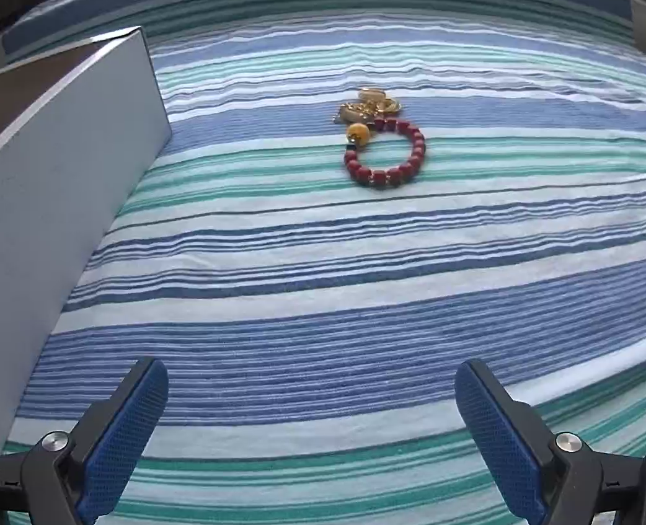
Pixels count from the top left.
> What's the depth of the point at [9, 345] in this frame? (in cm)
14.1 centimetres
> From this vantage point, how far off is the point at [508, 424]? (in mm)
77 millimetres
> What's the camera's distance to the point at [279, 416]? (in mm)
148 millimetres
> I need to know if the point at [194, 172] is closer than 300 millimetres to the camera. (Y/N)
Y
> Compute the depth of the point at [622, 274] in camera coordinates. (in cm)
18.0 centimetres
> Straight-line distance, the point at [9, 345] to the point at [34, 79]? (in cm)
23.0 centimetres
